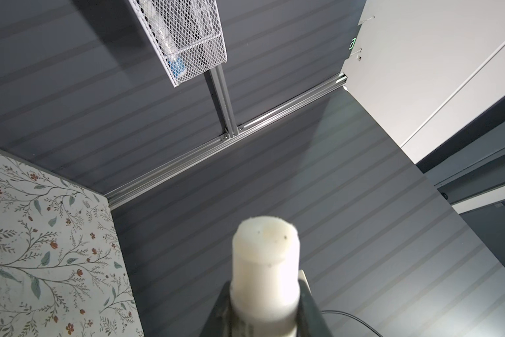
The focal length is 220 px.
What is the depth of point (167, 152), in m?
0.717
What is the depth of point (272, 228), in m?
0.072
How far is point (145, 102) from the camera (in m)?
0.536
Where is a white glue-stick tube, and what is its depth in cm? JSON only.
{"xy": [264, 284], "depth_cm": 6.7}
